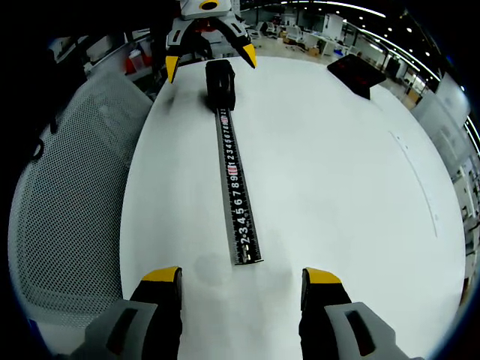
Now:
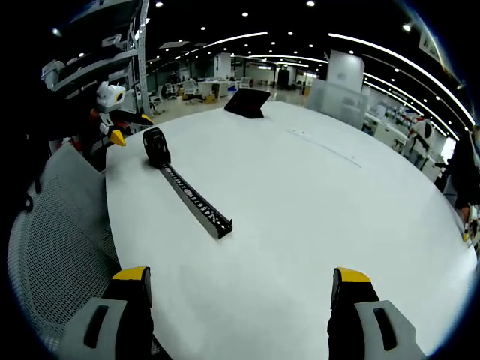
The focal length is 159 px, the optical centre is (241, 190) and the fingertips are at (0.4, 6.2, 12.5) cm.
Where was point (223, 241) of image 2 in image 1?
[240, 270]
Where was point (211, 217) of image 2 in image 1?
[241, 232]
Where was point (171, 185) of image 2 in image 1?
[218, 143]
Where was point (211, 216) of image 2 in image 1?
[242, 229]
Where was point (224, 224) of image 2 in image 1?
[251, 253]
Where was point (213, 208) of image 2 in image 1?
[251, 218]
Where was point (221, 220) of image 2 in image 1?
[252, 245]
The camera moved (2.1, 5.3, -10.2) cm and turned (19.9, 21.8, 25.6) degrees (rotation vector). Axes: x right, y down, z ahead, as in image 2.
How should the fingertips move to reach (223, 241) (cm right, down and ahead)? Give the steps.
Same point in image 1: (240, 270)
Lens distortion: small
Without the rotation = (240, 270) rotated by (-19.9, -21.8, -25.6) degrees = (232, 366)
Disparity in y = 366 − 241 = 125 px
Pixels from centre = 366 − 190 = 176 px
Depth = (focal length × move down − pixels from centre × move ahead) / disparity = (159 × 5.3 − 176 × (-10.2)) / 125 = (842.7 − (-1795.2)) / 125 = 2637.9 / 125 = 21.1 cm
Right of the camera ≈ -2.6 cm
Down from the camera ≈ 7.1 cm
From the fingertips = (right, down, depth) − fingertips = (-2.6, 7.1, 21.1) − (0.4, 6.2, 12.5) = (-3.0, 0.9, 8.6) cm
Is that point where the fingertips would close? no
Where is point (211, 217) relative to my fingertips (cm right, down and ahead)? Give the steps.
Same point in image 1: (241, 232)
Lens distortion: small
Without the rotation = (241, 232) rotated by (-19.9, -21.8, -25.6) degrees = (211, 313)
Disparity in y = 313 − 217 = 96 px
Pixels from centre = 313 − 190 = 123 px
Depth = (focal length × move down − pixels from centre × move ahead) / disparity = (159 × 5.3 − 123 × (-10.2)) / 96 = (842.7 − (-1254.6)) / 96 = 2097.3 / 96 = 21.8 cm
Right of the camera ≈ -4.3 cm
Down from the camera ≈ 3.8 cm
From the fingertips = (right, down, depth) − fingertips = (-4.3, 3.8, 21.8) − (0.4, 6.2, 12.5) = (-4.7, -2.4, 9.3) cm
Is that point where the fingertips would close? no
